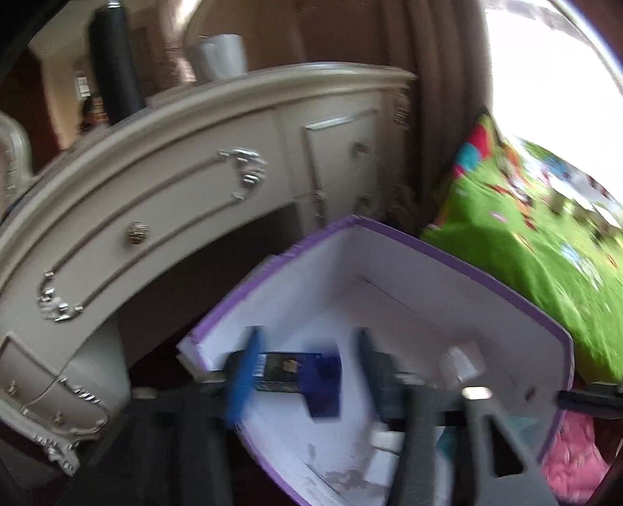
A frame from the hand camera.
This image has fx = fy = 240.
The real-world distance between the spot at pixel <120, 245> and the spot at pixel <439, 367> is approximately 41.0 cm.
The spot at pixel <439, 367> appears at a camera distance of 23.8 cm.
The distance from the camera to the spot at pixel <120, 245> exceeds that to the spot at pixel <510, 326> by 4.6 cm.
When the spot at pixel <345, 159> and the spot at pixel <182, 373> are compared by distance to the camera, the closer is the spot at pixel <345, 159>.
In this image, the depth of the spot at pixel <385, 349> is roughly 27.4 cm.
